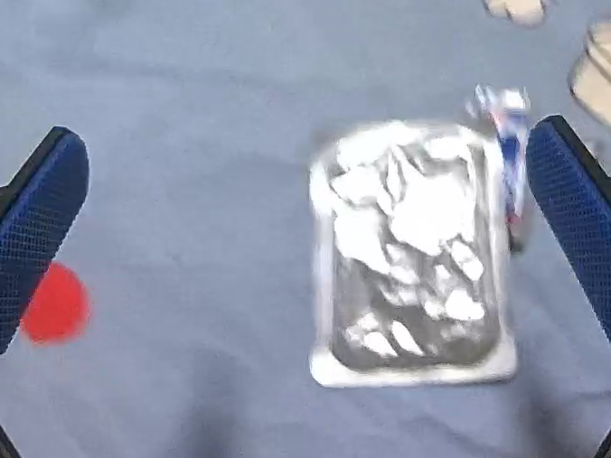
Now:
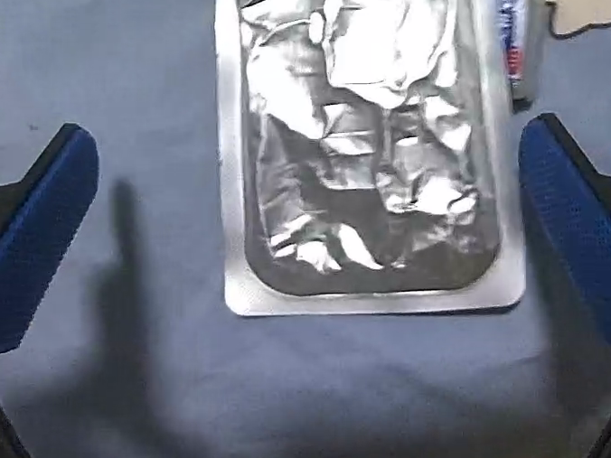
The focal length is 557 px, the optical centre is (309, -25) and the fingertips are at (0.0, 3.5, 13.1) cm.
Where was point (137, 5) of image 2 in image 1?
[254, 175]
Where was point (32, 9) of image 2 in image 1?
[171, 172]
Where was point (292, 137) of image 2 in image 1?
[366, 269]
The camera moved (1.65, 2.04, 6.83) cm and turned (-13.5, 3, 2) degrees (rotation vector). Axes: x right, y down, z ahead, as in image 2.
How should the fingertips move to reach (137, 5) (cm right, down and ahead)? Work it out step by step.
Same point in image 1: (254, 175)
Lens distortion: small
Without the rotation = (254, 175) rotated by (13.5, -3, -2) degrees = (232, 39)
Parallax in x = 232 − 137 = 95 px
Pixels from centre = 232 − 309 = -77 px
Depth = (focal length × move right − pixels from centre × move ahead) / parallax = (557 × 1.65 − (-77) × 6.83) / 95 = (919.05 − (-525.91)) / 95 = 1444.96 / 95 = 15.2 cm
Right of the camera = (x − centre x) × depth / focal length = (137 − 309) × 15.2 / 557 = -4.7 cm
Down from the camera = (y − centre y) × depth / focal length = (5 − (-25)) × 15.2 / 557 = 0.8 cm
From the fingertips = (right, down, depth) − fingertips = (-4.7, 0.8, 15.2) − (0.0, 3.5, 13.1) = (-4.7, -2.7, 2.1) cm
Between the fingers? no
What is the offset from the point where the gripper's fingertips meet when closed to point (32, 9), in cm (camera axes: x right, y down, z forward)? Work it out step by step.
Same point in image 1: (171, 172)
Lens distortion: too large to triangulate
Depth ≈ 14.3 cm
Right of the camera ≈ -7.8 cm
Down from the camera ≈ 1.0 cm
From the fingertips = (right, down, depth) − fingertips = (-7.8, 1.0, 14.3) − (0.0, 3.5, 13.1) = (-7.8, -2.5, 1.2) cm
Between the fingers? no
